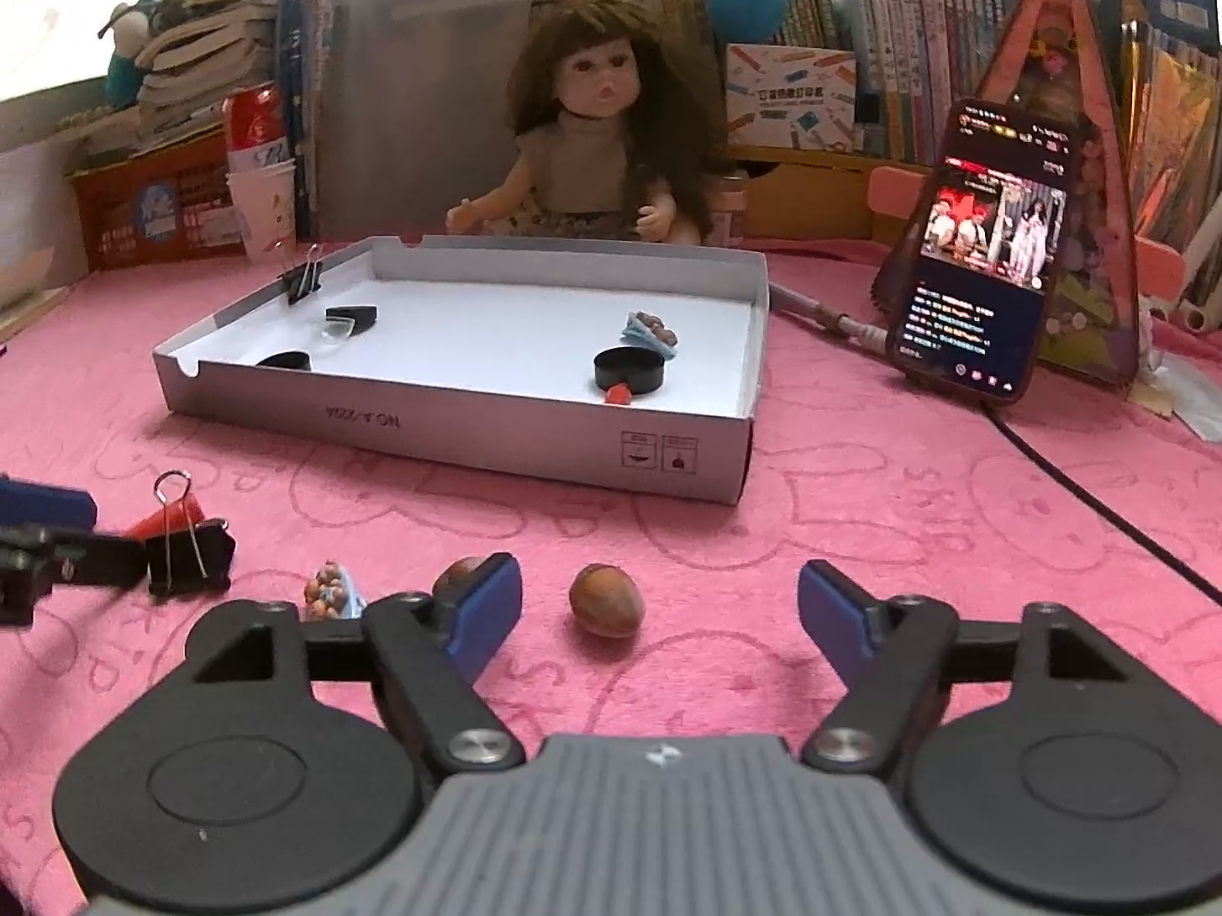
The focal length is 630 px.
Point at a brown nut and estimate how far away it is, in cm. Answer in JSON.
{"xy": [604, 598], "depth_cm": 16.5}
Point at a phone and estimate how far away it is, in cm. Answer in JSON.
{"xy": [968, 318], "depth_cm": 29.7}
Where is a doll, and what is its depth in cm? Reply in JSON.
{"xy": [618, 128], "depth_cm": 45.8}
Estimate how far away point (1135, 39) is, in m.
0.39
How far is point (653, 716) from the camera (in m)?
0.15
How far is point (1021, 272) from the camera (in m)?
0.28
